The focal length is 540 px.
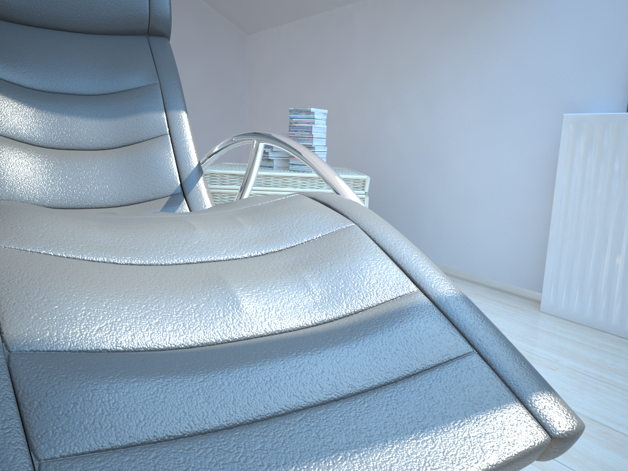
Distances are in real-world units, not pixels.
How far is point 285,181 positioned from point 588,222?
122 centimetres

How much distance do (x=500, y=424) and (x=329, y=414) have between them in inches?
7.5

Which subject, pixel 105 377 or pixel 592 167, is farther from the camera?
pixel 592 167

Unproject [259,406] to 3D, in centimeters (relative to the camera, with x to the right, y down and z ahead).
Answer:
(-5, 17, 54)

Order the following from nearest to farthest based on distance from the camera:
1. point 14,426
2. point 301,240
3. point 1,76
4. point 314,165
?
point 14,426 < point 301,240 < point 314,165 < point 1,76

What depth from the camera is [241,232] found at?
0.85 m

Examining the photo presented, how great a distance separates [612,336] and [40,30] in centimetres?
218

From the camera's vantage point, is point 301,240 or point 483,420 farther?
point 301,240

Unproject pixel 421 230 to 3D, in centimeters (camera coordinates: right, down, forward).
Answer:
(59, -3, 297)

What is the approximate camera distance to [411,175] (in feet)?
9.88

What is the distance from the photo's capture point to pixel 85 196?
1.46 metres

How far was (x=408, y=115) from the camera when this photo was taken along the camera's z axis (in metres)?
3.01

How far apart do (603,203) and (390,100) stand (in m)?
1.44

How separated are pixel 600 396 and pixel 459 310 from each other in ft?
3.28

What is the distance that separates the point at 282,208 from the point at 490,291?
185 cm

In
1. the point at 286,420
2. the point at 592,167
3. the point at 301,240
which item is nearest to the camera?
the point at 286,420

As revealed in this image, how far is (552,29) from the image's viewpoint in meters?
2.26

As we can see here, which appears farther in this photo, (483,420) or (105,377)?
(483,420)

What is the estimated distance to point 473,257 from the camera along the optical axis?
2.68 metres

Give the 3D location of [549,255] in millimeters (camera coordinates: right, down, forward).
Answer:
(951, 80, 2192)

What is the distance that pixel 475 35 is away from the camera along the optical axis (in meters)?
2.60

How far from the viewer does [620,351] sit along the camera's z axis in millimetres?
1828

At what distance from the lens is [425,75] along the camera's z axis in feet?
9.46
